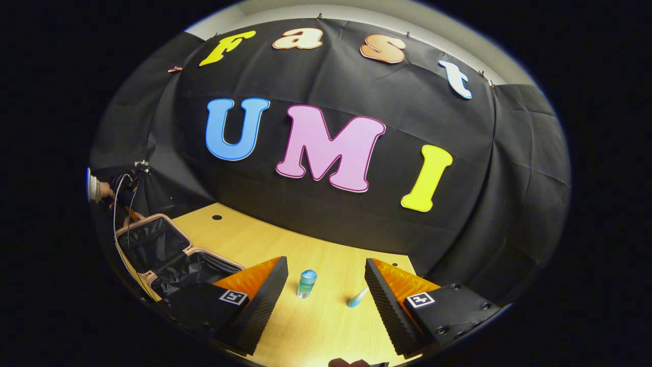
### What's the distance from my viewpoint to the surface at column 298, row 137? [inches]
~22.4in

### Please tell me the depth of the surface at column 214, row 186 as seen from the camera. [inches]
~29.0in

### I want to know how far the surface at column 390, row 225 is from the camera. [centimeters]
~64.9cm

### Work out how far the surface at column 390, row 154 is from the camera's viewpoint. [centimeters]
~55.7cm

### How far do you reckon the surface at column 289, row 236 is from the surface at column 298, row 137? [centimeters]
~50.1cm

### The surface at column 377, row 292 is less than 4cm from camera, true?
no

